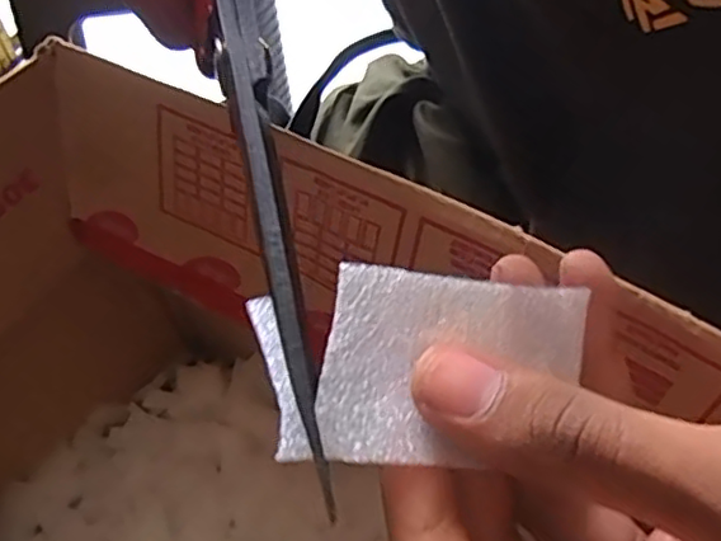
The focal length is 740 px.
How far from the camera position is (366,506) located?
34.5 cm

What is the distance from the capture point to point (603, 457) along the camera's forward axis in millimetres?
121

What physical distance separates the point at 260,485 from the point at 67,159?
0.182m

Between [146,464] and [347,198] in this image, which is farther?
[146,464]

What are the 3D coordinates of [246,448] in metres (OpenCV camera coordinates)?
(-0.056, 0.088, 0.362)

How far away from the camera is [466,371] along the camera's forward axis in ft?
0.445

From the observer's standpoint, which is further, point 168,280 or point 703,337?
point 168,280

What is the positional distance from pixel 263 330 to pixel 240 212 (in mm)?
90

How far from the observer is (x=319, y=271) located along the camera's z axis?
229mm

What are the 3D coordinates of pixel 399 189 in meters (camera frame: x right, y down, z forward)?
(0.010, -0.022, 0.198)

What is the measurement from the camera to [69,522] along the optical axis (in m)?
0.334

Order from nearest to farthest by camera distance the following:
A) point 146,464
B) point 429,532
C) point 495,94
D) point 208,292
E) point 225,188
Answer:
point 429,532
point 225,188
point 208,292
point 495,94
point 146,464

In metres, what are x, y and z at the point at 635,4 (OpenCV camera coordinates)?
(0.083, -0.080, 0.227)

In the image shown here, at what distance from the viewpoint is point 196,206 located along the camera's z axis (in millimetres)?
238

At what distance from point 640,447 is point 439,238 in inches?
3.55

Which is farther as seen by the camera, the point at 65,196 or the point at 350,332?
the point at 65,196

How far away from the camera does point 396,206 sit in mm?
200

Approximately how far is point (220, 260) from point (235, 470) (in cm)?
15.0

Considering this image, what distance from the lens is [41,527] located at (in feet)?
1.082

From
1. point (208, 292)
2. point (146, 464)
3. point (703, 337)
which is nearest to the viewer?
point (703, 337)

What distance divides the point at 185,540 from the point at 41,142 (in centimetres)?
19.6

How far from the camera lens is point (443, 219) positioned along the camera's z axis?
196 millimetres

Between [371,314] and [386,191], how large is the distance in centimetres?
6.3
